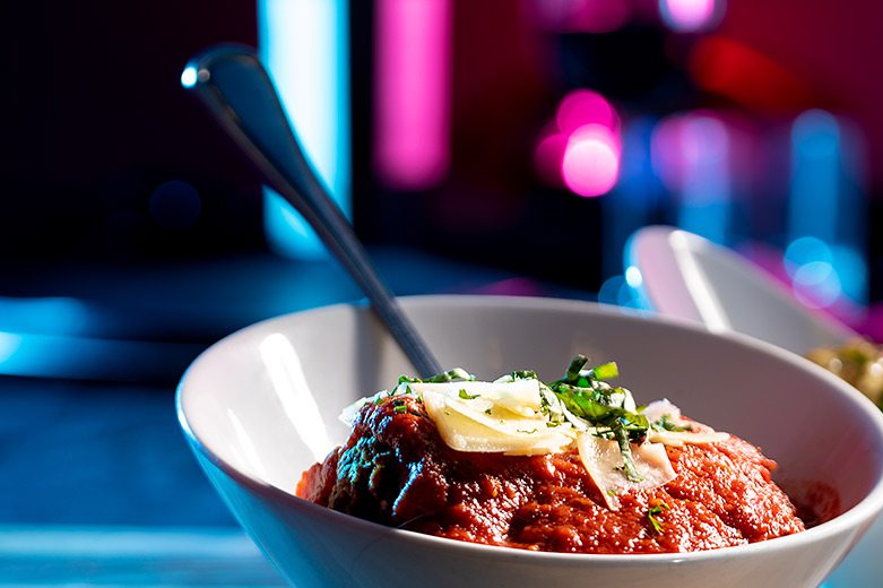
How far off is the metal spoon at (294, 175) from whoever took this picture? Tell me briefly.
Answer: The metal spoon at (294, 175) lies at roughly 55.8cm from the camera.
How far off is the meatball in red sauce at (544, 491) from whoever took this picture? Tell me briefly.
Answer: The meatball in red sauce at (544, 491) lies at roughly 47.0cm from the camera.
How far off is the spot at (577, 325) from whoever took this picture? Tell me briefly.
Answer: The spot at (577, 325) lies at roughly 57.5cm from the camera.
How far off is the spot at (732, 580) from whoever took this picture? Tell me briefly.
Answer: The spot at (732, 580) lies at roughly 44.6cm from the camera.
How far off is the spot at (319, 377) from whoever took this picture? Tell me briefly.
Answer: The spot at (319, 377) lies at roughly 54.7cm from the camera.
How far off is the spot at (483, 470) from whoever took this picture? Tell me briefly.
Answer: The spot at (483, 470) lies at roughly 46.8cm from the camera.
